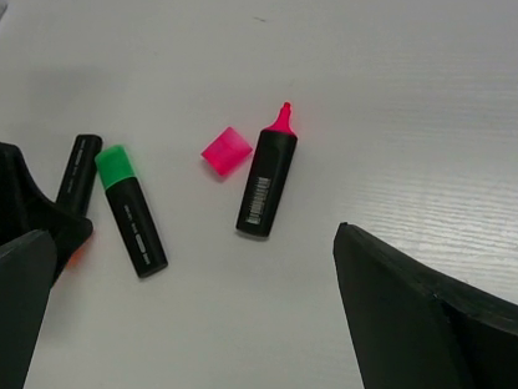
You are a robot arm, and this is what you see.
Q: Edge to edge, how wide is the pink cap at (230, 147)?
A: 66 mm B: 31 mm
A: B
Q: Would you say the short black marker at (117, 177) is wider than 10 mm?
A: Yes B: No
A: A
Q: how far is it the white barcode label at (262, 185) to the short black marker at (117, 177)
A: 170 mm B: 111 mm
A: B
